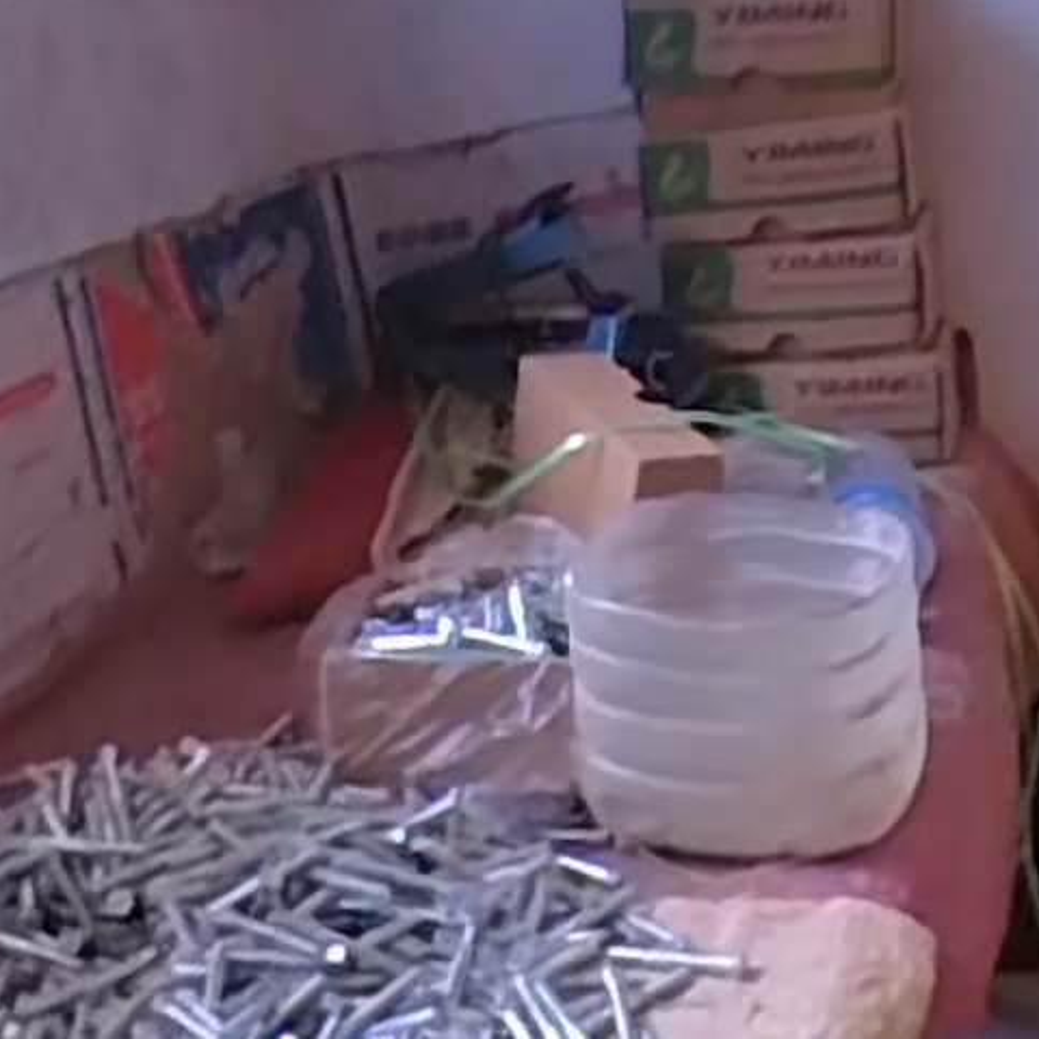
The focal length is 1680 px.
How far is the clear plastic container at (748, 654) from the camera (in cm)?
78.2
